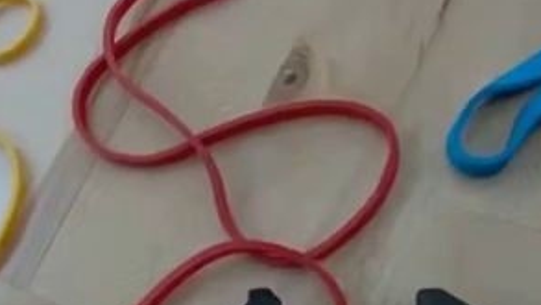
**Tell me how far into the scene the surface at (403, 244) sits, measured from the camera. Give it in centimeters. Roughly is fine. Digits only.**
12

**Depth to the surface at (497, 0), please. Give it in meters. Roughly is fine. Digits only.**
0.14

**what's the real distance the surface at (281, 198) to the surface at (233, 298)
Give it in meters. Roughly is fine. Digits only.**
0.02

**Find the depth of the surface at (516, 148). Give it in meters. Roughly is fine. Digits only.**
0.12

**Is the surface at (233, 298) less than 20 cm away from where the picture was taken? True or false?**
true

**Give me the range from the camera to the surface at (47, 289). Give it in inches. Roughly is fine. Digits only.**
5

